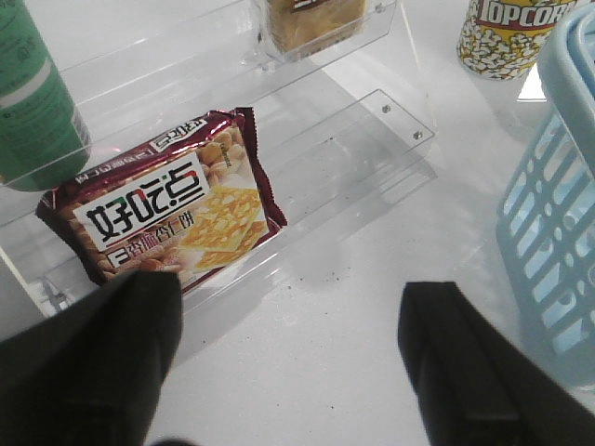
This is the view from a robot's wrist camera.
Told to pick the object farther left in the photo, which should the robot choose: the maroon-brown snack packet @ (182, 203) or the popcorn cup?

the maroon-brown snack packet

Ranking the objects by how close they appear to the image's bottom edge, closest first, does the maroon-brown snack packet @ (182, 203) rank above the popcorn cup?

yes

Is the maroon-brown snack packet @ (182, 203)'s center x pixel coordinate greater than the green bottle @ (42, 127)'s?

yes

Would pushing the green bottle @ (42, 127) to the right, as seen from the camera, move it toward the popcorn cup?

yes

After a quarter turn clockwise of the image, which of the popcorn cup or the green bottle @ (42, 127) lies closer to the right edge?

the popcorn cup

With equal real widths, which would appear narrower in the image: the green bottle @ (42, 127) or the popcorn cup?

the popcorn cup

